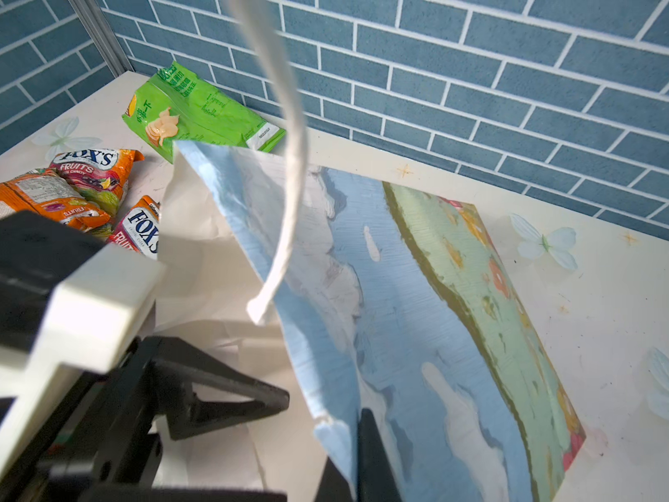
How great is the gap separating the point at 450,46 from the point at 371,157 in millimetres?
191

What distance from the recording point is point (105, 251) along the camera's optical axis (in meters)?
0.095

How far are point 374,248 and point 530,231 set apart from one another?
1.371ft

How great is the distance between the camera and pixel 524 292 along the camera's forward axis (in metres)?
0.385

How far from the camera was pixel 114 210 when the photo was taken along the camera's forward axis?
0.435 meters

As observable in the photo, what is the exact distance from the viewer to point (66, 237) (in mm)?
96

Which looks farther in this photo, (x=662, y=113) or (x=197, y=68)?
(x=197, y=68)

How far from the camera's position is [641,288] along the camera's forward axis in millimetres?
387

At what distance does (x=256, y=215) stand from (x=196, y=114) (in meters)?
0.442

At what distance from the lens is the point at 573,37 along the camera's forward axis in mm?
334

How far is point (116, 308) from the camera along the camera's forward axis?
0.280ft

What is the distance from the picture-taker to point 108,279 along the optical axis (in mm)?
89

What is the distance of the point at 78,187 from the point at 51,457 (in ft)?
1.421

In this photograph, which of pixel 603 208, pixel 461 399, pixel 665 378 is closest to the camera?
pixel 461 399

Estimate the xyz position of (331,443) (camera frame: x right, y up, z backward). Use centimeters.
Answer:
(-0.1, -4.3, -6.6)

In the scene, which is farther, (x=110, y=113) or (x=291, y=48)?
(x=110, y=113)

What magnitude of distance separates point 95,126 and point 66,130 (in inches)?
1.89

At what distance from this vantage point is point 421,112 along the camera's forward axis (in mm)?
474

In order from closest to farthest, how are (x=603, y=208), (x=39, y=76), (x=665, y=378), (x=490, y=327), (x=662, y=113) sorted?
1. (x=490, y=327)
2. (x=665, y=378)
3. (x=662, y=113)
4. (x=603, y=208)
5. (x=39, y=76)

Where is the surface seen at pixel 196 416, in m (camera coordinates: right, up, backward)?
(-0.081, -0.092, -0.169)

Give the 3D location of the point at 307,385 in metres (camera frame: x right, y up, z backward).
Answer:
(-0.007, -0.033, -0.074)

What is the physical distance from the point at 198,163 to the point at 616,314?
52.8cm

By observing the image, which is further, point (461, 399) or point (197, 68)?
point (197, 68)
